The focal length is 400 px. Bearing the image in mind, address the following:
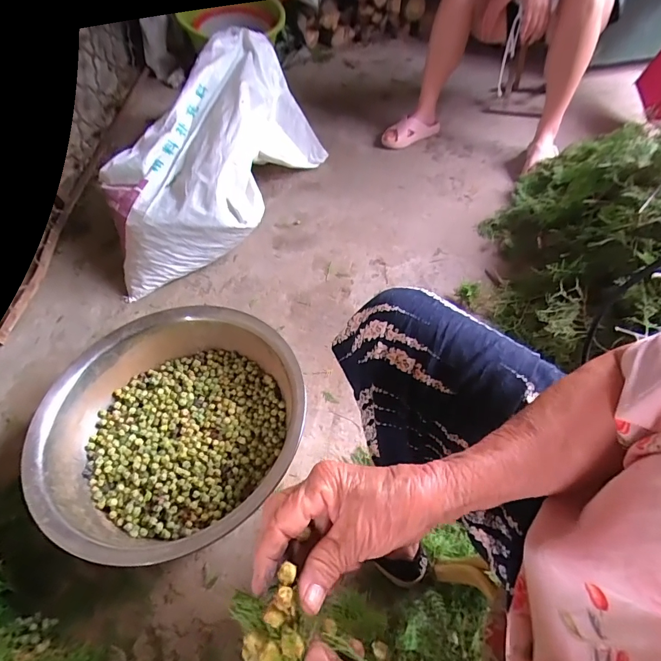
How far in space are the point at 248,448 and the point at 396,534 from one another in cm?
52.5

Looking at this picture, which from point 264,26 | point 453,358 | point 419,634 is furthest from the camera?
point 264,26

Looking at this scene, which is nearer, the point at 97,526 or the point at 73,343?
the point at 97,526

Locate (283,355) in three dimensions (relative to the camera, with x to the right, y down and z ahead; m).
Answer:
(-0.087, 0.046, 0.739)

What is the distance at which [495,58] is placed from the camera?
67.15 inches

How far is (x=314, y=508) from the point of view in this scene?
10.05 inches

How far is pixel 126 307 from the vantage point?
39.80 inches

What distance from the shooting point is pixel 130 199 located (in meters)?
0.973

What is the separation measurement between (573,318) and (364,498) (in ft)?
2.419

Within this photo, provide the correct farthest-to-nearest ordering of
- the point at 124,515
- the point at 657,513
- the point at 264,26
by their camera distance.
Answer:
the point at 264,26 → the point at 124,515 → the point at 657,513

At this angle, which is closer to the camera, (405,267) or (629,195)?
(629,195)

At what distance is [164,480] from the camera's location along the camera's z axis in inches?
27.25

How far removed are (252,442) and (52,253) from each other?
33.12 inches

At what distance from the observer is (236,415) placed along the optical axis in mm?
762

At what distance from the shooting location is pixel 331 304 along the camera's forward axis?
99.1cm

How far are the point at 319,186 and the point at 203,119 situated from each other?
15.50 inches

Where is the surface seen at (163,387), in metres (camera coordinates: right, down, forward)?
(-0.336, 0.115, 0.804)

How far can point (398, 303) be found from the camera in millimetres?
441

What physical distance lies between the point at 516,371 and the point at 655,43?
1960mm

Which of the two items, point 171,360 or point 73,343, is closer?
point 171,360

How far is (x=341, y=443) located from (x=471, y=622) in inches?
13.43

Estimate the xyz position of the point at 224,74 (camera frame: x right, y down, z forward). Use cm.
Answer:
(-28.9, -69.9, 109.4)

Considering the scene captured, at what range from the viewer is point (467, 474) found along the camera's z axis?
26.9cm
